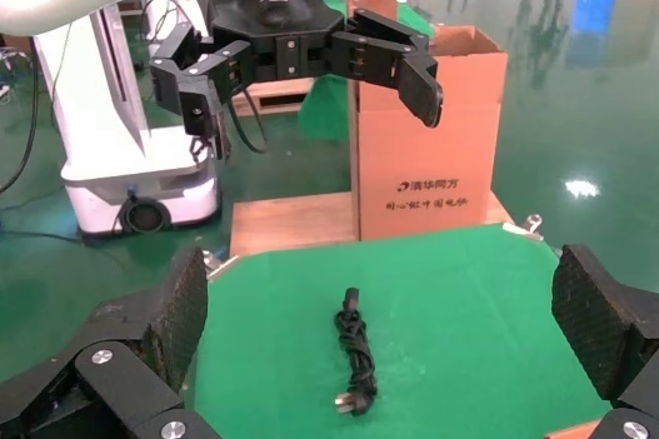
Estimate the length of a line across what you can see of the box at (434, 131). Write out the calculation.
Real size ≈ 40.2 cm
Endpoints: (353, 135), (497, 128)
Apparent size = √((497 - 353)² + (135 - 128)²) = 144 px
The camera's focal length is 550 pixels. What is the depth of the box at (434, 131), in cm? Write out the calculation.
Distance from the camera = focal length × real size / apparent size = 550 × 40.2 / 144 = 153.5 cm
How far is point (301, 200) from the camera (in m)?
2.316
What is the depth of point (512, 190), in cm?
219.8
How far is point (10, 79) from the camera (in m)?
3.838
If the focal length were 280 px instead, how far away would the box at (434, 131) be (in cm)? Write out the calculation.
Distance from the camera = focal length × real size / apparent size = 280 × 40.2 / 144 = 78.2 cm
